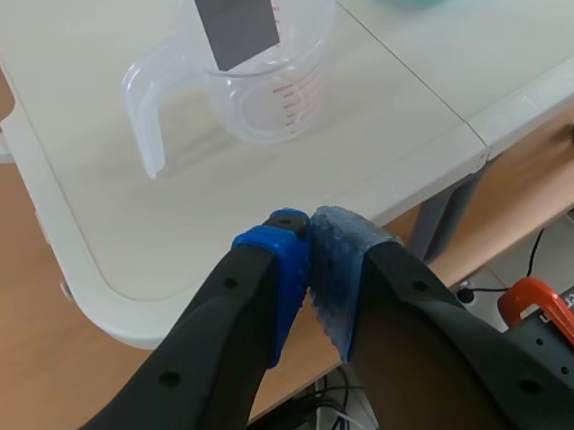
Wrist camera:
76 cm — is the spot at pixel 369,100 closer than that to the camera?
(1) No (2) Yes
2
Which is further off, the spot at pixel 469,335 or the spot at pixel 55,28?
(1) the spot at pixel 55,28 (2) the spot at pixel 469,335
1
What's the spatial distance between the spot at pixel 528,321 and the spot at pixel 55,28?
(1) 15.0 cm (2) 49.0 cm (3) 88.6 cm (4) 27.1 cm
2
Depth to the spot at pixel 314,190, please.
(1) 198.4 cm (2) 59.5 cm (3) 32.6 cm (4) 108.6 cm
3
